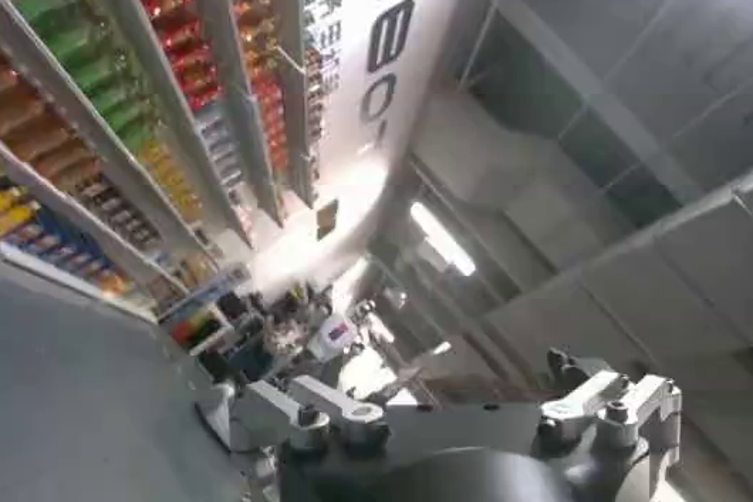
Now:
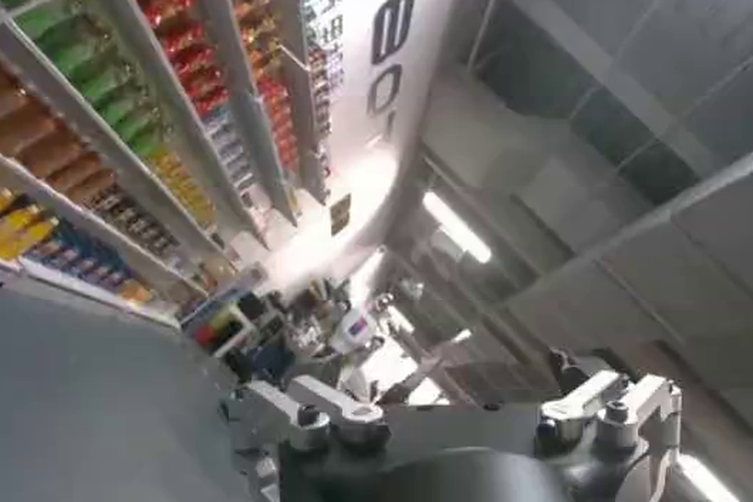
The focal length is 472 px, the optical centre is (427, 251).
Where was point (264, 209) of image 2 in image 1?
[251, 209]
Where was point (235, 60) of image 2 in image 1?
[231, 57]
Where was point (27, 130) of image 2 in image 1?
[15, 111]
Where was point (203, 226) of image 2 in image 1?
[188, 222]
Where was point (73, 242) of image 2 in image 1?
[52, 228]
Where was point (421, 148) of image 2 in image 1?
[411, 158]
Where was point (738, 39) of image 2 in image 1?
[722, 72]
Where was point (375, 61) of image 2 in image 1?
[371, 70]
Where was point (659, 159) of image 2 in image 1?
[643, 184]
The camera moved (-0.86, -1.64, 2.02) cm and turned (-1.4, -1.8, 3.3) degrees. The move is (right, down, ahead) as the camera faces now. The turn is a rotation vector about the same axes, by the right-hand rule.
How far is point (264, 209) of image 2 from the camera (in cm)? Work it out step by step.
Match in image 1: (251, 209)
Lens distortion: small
Without the rotation = (251, 209) rotated by (1.4, 1.8, -3.3) degrees = (265, 208)
Parallax in x = 265 − 264 = 1 px, too small to triangulate
Estimated depth ≈ 393.0 cm
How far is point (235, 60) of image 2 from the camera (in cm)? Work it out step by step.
Match in image 1: (231, 57)
Lens distortion: small
Without the rotation = (231, 57) rotated by (1.4, 1.8, -3.3) degrees = (235, 57)
Parallax in y = 57 − 60 = -3 px, too small to triangulate
Estimated depth ≈ 195.6 cm
